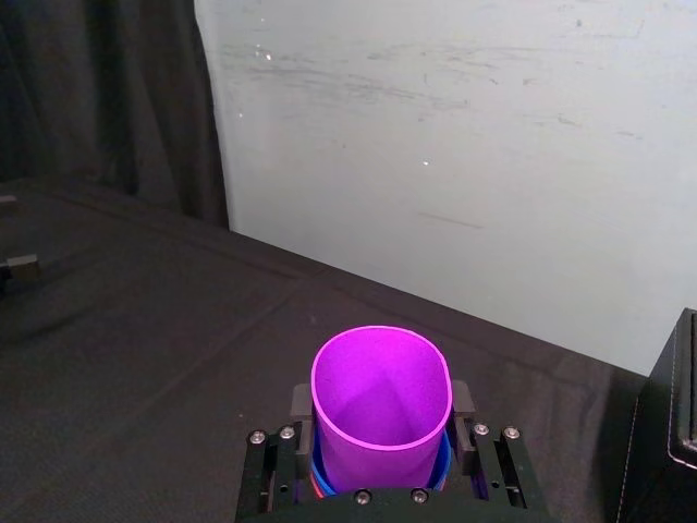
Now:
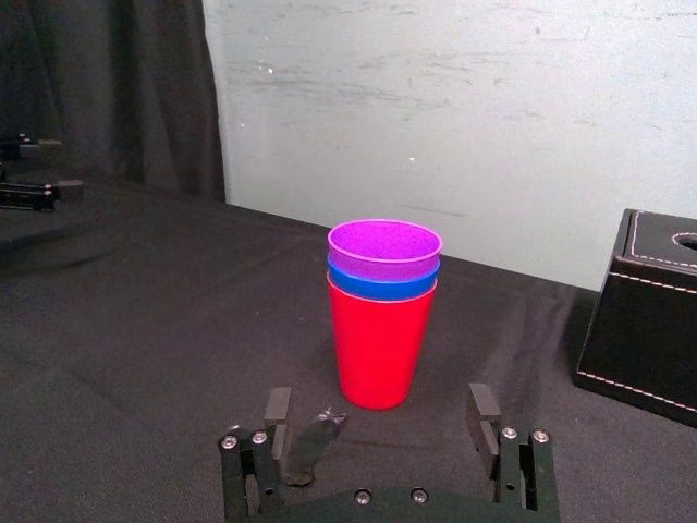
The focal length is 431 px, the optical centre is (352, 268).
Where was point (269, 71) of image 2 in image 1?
[267, 57]
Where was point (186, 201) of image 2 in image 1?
[176, 223]
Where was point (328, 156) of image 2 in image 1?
[333, 155]
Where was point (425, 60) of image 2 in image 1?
[443, 53]
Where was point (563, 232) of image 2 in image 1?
[594, 254]
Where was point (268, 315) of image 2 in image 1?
[253, 419]
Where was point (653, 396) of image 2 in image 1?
out of view
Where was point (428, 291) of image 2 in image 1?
hidden
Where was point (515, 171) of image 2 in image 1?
[543, 185]
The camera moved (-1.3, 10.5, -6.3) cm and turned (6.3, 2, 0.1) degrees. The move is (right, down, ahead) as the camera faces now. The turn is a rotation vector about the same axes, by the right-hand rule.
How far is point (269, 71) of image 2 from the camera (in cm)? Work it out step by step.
Same point in image 1: (267, 57)
Lens distortion: small
With the camera's turn undone = (267, 57) rotated by (-6.3, -2, -0.1) degrees = (255, 112)
Parallax in y = 112 - 71 = 41 px
Pixels from centre = 112 - 268 = -156 px
Depth = (focal length * move down - pixels from centre * move ahead) / parallax = (431 * 10.5 - (-156) * (-6.3)) / 41 = (4525.5 - 982.8) / 41 = 3542.7 / 41 = 86.4 cm
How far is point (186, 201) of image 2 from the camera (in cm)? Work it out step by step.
Same point in image 1: (176, 223)
Lens distortion: small
With the camera's turn undone = (176, 223) rotated by (-6.3, -2, -0.1) degrees = (159, 271)
Parallax in y = 271 - 201 = 70 px
Pixels from centre = 271 - 268 = 3 px
Depth = (focal length * move down - pixels from centre * move ahead) / parallax = (431 * 10.5 - 3 * (-6.3)) / 70 = (4525.5 - (-18.9)) / 70 = 4544.4 / 70 = 64.9 cm
